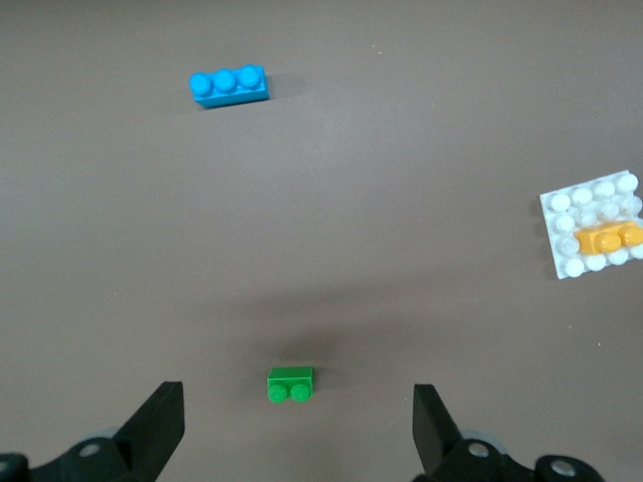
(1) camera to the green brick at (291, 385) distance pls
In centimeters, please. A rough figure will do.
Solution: The green brick at (291, 385) lies at roughly 55 cm from the camera.
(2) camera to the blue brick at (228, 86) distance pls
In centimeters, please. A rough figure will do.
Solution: The blue brick at (228, 86) lies at roughly 49 cm from the camera.
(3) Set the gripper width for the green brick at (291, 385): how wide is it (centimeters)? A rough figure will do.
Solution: The green brick at (291, 385) is roughly 6 cm across.
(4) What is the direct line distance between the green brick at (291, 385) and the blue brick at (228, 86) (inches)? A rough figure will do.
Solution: The distance separating the green brick at (291, 385) and the blue brick at (228, 86) is roughly 16 in.
